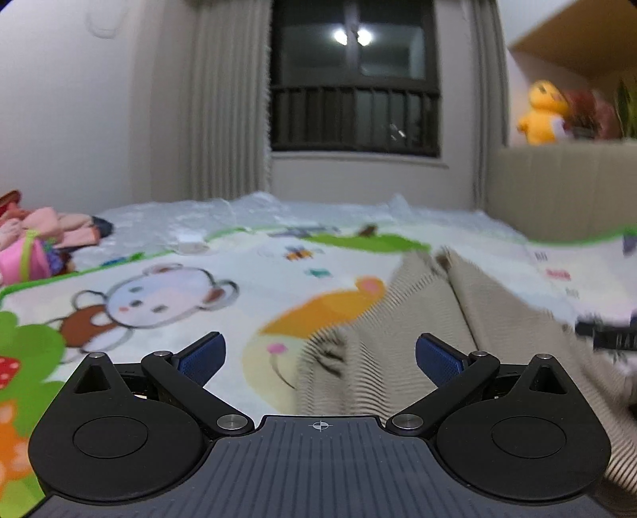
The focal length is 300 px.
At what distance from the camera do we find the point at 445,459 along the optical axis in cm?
4.6

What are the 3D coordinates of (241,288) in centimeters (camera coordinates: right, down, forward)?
(-10.4, 3.3, 39.0)

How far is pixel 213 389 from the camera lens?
20.9 cm

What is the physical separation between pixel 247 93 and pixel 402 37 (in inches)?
48.56

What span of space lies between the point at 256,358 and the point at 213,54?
2326 millimetres

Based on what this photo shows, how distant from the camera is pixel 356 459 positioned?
1.92 inches

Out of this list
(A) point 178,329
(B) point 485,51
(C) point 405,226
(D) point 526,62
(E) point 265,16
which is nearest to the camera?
(A) point 178,329

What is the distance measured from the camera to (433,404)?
66 mm

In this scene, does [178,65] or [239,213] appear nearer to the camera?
[239,213]

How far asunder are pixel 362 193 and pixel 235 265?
65.88 inches

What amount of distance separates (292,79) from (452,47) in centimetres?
122.9

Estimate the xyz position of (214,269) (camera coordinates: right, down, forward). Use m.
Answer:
(-0.167, 0.009, 0.454)

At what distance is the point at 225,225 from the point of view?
767 millimetres

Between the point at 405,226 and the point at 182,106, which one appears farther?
the point at 182,106

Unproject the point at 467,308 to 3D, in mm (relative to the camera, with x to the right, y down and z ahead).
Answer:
(126, 37, 229)

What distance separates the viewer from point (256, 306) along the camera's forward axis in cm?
34.2

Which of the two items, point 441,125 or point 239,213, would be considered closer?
point 239,213

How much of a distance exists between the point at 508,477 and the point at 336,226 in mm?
735

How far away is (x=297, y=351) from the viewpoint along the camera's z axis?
0.859ft

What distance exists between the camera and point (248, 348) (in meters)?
0.264

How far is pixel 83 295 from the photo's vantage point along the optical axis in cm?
32.6

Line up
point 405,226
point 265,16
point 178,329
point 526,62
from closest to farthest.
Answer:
point 178,329
point 405,226
point 526,62
point 265,16

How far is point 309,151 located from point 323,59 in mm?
748
